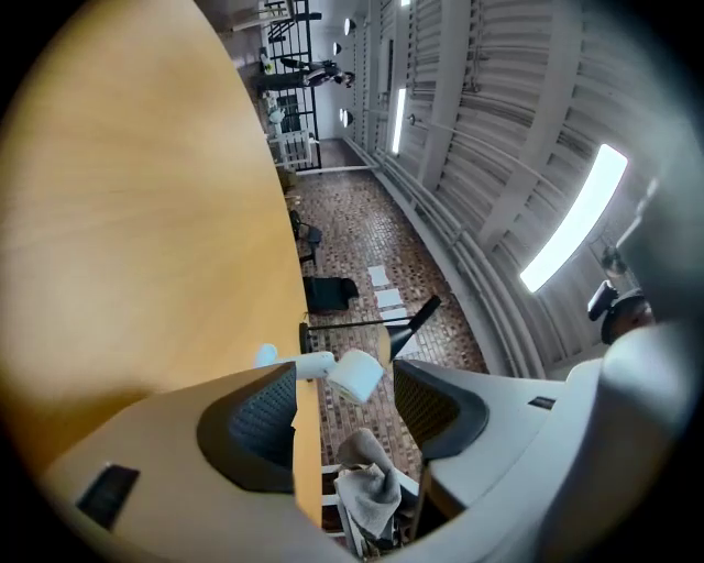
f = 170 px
farther from viewpoint the spot at (494,214) vs the spot at (307,200) - the spot at (307,200)
the spot at (436,326) range from camera - 1.67m
depth of the spot at (446,155) - 2.13m
viewer distance to the spot at (371,310) - 1.80m
the spot at (419,285) z distance from camera - 1.98m
the spot at (458,173) depth - 2.05m
Euclidean distance the spot at (446,155) to the spot at (436,326) - 2.64m
Euclidean distance the spot at (371,310) to the spot at (494,214) - 1.75m
